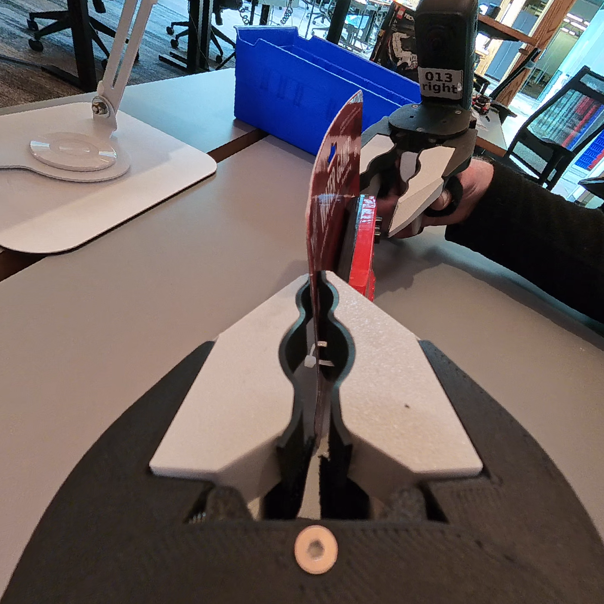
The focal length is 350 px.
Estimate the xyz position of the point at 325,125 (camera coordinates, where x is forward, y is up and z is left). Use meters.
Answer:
(0.464, 0.233, -0.033)

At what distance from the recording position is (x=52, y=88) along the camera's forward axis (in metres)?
2.027

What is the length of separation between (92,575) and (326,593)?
0.112ft

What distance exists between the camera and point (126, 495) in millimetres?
60

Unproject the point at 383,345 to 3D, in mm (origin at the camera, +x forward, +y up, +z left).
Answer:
(92, -12, -23)

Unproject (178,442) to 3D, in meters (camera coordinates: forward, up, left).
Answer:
(0.069, -0.028, 0.024)

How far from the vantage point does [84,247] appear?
256 millimetres

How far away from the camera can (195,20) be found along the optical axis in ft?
8.685

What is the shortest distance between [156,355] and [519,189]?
38.8 centimetres

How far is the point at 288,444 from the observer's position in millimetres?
70

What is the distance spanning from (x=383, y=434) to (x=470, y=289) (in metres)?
0.353

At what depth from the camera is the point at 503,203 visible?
0.366m

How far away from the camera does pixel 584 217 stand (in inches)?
14.18

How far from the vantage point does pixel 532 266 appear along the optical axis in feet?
1.257

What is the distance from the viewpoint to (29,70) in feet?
6.862

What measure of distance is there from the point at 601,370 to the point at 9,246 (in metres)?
0.519
